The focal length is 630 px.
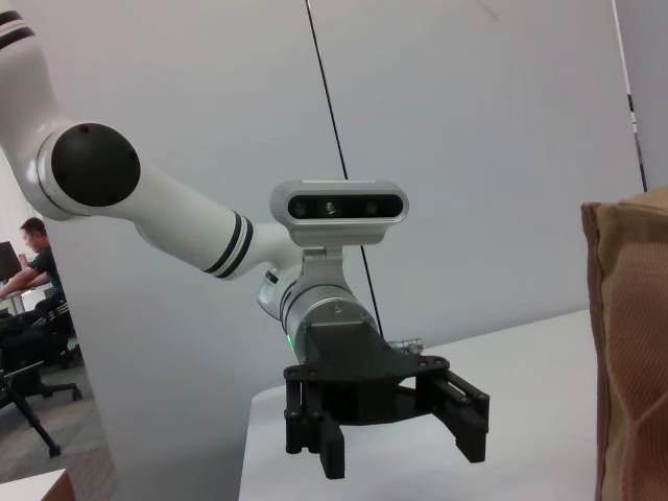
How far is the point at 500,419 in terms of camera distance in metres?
0.60

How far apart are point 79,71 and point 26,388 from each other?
144.07 inches

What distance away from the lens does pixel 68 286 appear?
83.7cm

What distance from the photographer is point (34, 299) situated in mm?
4688

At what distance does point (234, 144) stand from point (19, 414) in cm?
349.9

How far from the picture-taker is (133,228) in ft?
2.74

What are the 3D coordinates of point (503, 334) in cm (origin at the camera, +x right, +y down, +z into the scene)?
(22.0, 11.2, 85.9)

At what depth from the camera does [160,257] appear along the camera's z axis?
84.2 cm

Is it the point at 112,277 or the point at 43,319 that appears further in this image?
the point at 43,319

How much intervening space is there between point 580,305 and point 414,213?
0.28 m

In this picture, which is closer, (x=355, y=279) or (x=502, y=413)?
(x=502, y=413)

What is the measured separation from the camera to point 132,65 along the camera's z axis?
814 millimetres

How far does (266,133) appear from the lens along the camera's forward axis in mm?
842

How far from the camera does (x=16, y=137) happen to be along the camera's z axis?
45.8 cm

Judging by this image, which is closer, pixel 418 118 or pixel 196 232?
pixel 196 232

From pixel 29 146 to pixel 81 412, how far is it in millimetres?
3368

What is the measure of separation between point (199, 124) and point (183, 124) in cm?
2.1

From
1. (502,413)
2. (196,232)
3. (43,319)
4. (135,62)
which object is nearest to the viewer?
(196,232)

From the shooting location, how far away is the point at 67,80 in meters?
0.81

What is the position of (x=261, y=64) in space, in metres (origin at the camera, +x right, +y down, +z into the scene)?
(-0.104, -0.246, 0.831)

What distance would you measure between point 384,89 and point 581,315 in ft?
1.34

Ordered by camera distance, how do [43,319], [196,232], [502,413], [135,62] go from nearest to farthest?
[196,232], [502,413], [135,62], [43,319]

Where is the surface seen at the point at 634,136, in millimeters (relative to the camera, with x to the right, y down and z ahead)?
(409, -162, 892)
